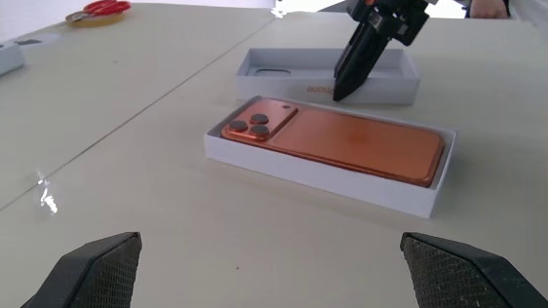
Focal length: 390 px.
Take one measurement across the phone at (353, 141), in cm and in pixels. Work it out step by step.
Physical size: about 15.7 cm
Opposite edges: (238, 115), (437, 160)
Size in the image = sqrt((437 - 238)^2 + (160 - 115)^2) = 204 px
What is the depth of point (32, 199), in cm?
28.6
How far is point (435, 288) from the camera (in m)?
0.09
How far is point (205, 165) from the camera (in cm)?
30.7
